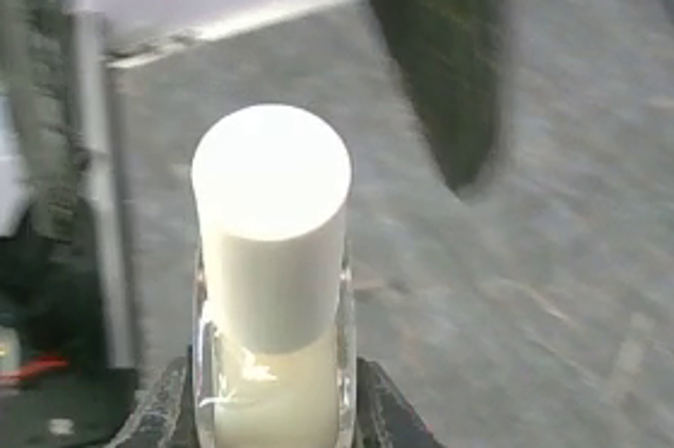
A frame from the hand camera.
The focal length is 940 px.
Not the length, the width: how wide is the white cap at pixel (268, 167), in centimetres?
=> 1.4 cm
